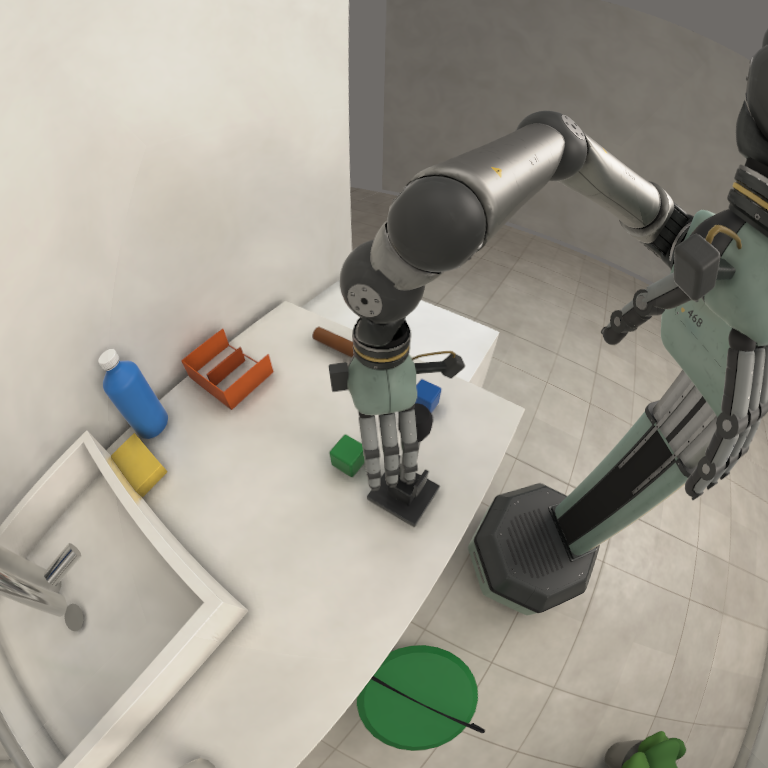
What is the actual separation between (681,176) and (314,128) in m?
3.87

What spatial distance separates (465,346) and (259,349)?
573 mm

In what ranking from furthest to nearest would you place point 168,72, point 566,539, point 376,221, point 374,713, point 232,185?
point 376,221, point 566,539, point 374,713, point 232,185, point 168,72

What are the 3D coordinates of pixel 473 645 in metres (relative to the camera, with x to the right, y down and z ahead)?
(0.359, 1.049, 1.109)

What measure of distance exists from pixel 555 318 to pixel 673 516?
1.72 metres

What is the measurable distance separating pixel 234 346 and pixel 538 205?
3990mm

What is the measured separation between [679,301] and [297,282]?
40.01 inches

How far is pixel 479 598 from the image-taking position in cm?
124.6

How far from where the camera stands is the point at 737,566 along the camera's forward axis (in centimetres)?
112.0

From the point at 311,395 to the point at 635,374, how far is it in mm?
2456

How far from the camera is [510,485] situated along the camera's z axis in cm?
160.7

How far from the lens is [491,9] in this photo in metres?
2.08

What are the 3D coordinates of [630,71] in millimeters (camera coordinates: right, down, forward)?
(2435, -3087, 1850)

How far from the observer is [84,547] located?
463 mm

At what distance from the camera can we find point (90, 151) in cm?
36.1

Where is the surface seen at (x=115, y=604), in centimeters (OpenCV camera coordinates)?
(-47.6, 39.1, 40.7)

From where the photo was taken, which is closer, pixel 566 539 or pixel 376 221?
pixel 566 539

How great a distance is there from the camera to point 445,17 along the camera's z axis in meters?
2.37

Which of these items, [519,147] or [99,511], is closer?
[519,147]

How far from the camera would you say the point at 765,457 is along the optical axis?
1.59m

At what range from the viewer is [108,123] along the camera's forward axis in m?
0.36

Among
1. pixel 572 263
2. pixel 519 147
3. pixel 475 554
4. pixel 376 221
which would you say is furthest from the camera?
pixel 376 221
